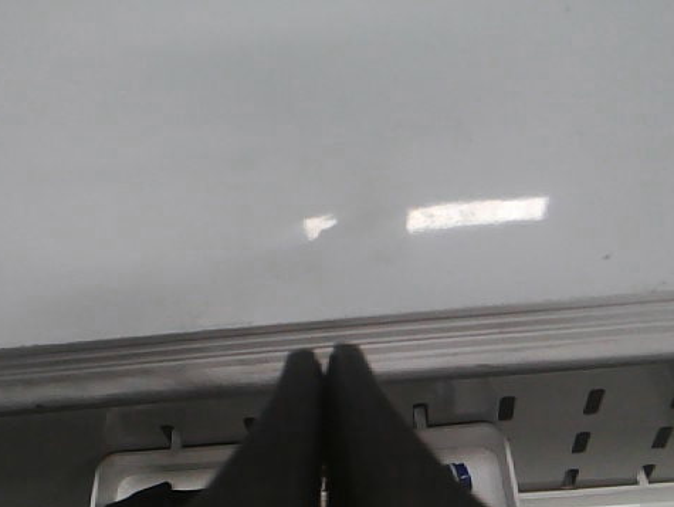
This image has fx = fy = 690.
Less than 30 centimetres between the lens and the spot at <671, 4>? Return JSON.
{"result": true}
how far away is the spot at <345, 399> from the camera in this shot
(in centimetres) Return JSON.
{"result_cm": 9.5}
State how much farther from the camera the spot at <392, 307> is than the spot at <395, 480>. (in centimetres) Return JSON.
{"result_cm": 12.7}
